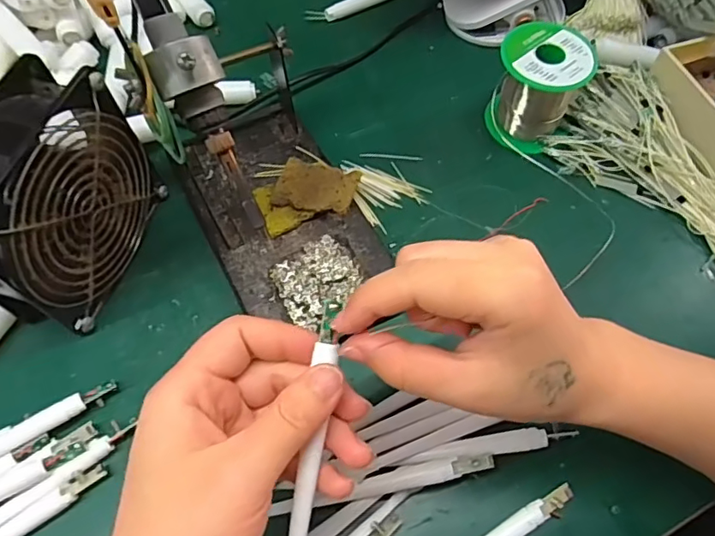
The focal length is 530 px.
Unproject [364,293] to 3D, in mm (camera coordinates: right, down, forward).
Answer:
(3, 10, 211)

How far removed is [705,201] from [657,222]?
1.44 inches

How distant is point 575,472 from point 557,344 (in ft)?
0.456

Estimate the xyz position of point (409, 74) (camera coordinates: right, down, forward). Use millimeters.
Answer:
(47, -170, 461)

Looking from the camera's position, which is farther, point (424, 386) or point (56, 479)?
point (56, 479)

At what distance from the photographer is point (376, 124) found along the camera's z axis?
43.5cm

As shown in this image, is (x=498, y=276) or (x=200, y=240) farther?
(x=200, y=240)

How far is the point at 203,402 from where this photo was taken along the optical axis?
21.6 cm

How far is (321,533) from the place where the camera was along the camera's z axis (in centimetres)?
29.3

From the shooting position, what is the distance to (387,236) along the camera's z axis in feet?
1.265

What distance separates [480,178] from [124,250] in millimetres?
261

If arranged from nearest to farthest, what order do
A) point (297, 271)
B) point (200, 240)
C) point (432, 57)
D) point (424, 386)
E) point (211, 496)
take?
1. point (211, 496)
2. point (424, 386)
3. point (297, 271)
4. point (200, 240)
5. point (432, 57)

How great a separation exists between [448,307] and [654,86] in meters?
0.340

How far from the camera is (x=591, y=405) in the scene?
0.229 m

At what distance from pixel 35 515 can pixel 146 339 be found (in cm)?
10.7

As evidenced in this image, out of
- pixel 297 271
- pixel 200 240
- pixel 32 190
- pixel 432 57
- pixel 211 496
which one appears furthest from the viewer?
pixel 432 57

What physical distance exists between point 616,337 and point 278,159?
0.268 metres

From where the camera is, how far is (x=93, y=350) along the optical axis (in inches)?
13.95

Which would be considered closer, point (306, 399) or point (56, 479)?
point (306, 399)

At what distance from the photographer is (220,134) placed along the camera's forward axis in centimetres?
27.1

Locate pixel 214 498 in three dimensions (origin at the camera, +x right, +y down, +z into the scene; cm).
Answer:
(-4.9, 8.0, 19.3)

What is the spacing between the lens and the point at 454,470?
0.951 feet

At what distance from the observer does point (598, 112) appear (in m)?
0.411
